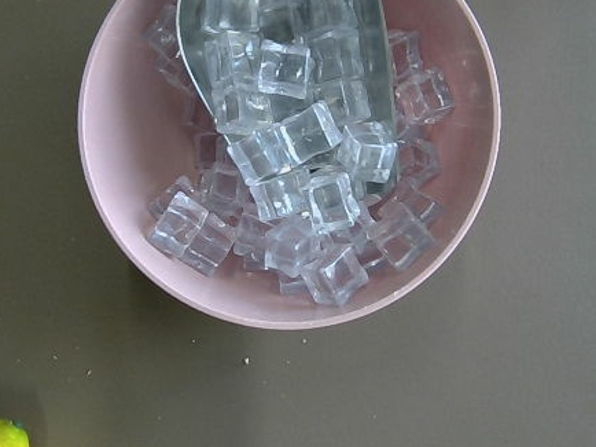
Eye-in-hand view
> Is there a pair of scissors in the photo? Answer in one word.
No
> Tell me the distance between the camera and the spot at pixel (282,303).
The spot at pixel (282,303) sits about 332 mm away.
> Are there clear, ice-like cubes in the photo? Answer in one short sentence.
Yes, there are many clear, ice-like cubes.
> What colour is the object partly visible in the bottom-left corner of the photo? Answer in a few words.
Bright yellow-green
